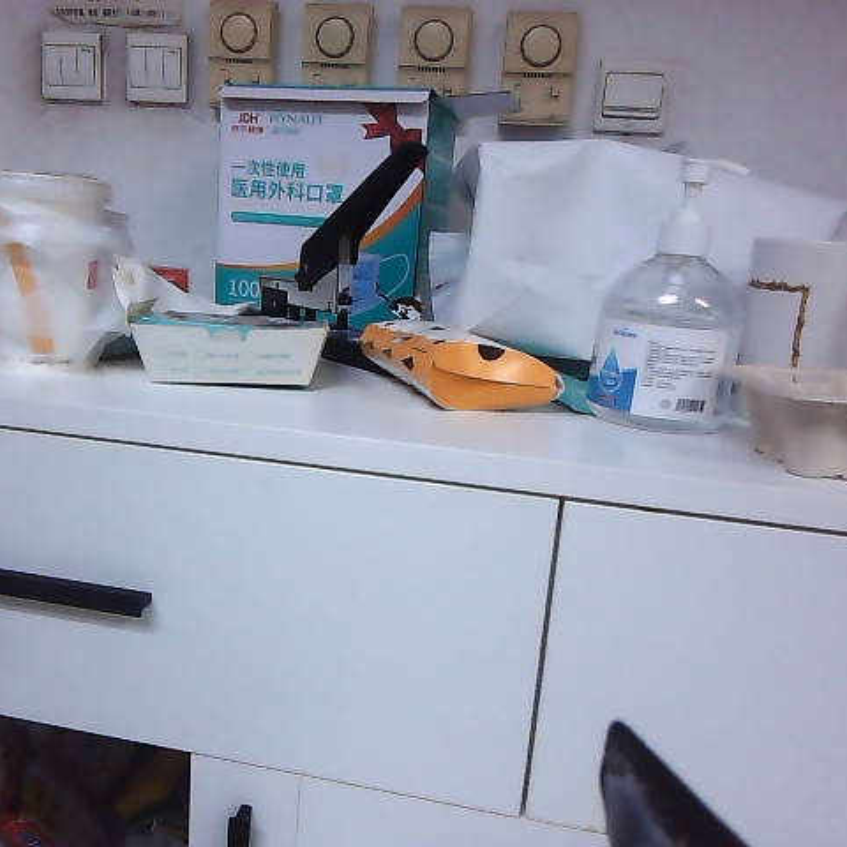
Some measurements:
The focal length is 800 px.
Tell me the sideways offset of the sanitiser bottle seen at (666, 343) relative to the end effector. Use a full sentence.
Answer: Seen from the wrist camera, the sanitiser bottle seen at (666, 343) is offset from the fingertips by 181 mm to the right.
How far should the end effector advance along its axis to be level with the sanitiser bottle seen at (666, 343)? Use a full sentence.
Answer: The approach-axis offset between the TCP and the sanitiser bottle seen at (666, 343) is 370 mm.
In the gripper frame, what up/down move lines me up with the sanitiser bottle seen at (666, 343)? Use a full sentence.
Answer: The up/down move of the end effector in its own frame that lines it up with the sanitiser bottle seen at (666, 343) is 127 mm down.
